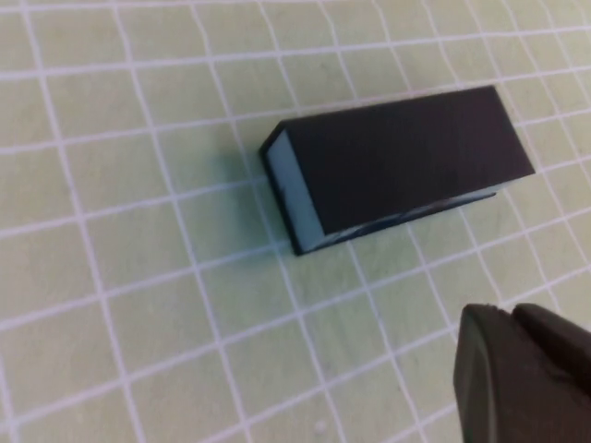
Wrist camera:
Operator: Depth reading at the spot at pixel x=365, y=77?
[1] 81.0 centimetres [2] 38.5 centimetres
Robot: 2
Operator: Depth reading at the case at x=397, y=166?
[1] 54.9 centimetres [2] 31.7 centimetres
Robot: 2
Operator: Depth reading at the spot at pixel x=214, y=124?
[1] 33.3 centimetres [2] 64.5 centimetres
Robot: 1
